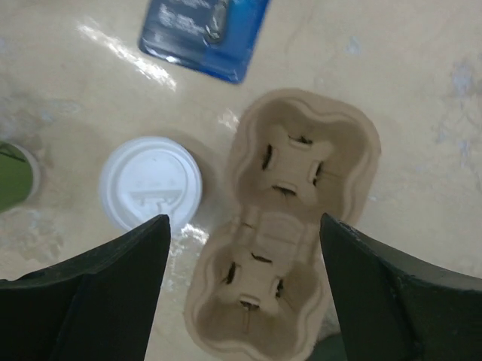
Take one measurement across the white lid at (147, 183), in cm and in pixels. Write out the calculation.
Actual size ≈ 9.3 cm
Edge pixels: (100, 181), (201, 186)
Size in pixels = √((201 − 100)² + (186 − 181)²) = 101 px
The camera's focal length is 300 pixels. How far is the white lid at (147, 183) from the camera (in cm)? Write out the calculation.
Distance = focal length × actual size / size in pixels = 300 × 9.3 / 101 = 27.6 cm
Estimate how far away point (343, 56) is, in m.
0.277
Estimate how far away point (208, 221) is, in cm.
29.8
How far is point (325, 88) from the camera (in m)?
0.281
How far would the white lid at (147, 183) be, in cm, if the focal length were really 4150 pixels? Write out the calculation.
Distance = focal length × actual size / size in pixels = 4150 × 9.3 / 101 = 382.1 cm
